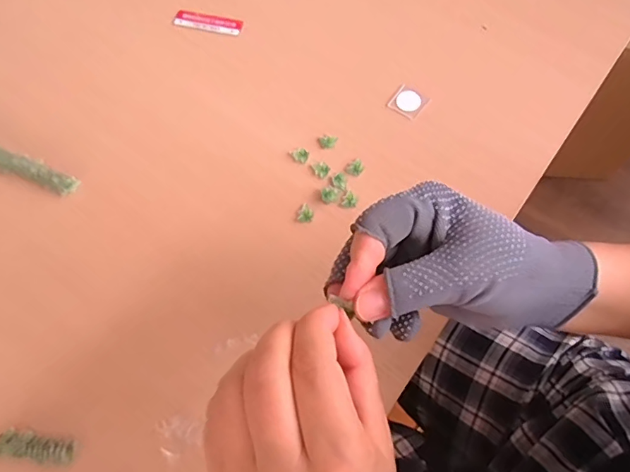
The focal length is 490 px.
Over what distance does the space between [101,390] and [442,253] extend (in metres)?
0.285

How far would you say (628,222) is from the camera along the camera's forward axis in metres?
1.097

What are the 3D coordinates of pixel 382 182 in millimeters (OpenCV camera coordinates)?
(60, -47, 421)

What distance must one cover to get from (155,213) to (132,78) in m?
0.150

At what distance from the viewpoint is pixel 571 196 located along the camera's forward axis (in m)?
1.133

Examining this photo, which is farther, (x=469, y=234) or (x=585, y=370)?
(x=585, y=370)

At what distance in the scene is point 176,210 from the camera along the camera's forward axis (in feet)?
1.431

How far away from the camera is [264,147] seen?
44.7 cm

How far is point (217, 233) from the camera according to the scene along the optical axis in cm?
42.5

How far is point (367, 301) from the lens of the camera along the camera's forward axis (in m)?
0.235

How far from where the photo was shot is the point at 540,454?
39.9 centimetres

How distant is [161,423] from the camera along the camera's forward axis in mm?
368

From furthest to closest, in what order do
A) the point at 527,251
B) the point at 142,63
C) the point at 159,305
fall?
the point at 142,63 > the point at 159,305 > the point at 527,251

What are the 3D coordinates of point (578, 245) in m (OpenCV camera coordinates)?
(0.152, 0.006, 0.265)

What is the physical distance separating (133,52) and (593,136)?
1061 millimetres

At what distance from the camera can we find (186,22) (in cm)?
50.9

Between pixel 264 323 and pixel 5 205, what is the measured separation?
0.252 m

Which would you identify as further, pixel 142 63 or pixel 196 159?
pixel 142 63

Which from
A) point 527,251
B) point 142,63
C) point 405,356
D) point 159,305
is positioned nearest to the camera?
point 527,251

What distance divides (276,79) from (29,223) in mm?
252

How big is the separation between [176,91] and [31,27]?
7.50 inches

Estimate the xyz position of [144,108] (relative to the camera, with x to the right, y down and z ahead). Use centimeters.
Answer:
(-15.8, -12.1, 47.8)

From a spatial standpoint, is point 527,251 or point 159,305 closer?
point 527,251
